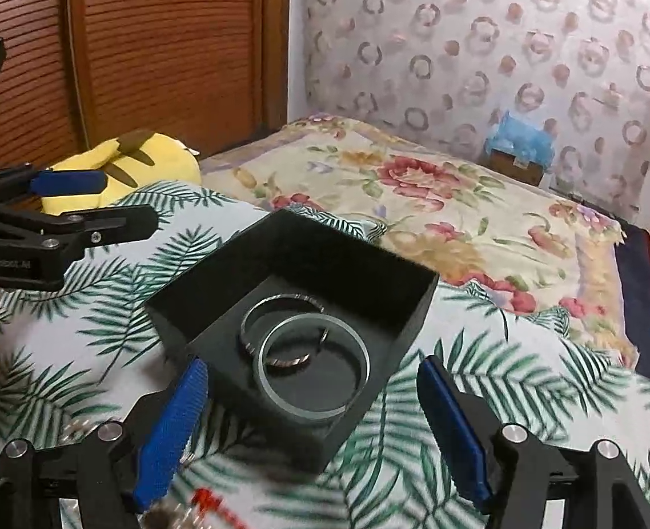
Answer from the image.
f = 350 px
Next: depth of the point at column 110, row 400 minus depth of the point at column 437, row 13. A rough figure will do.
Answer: -129 centimeters
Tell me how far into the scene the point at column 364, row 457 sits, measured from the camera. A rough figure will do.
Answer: 17 centimeters
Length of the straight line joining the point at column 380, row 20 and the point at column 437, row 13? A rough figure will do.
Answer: 34 centimeters
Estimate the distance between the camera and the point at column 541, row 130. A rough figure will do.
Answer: 156 centimeters
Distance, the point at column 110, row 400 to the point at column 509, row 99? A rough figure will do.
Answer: 205 centimeters
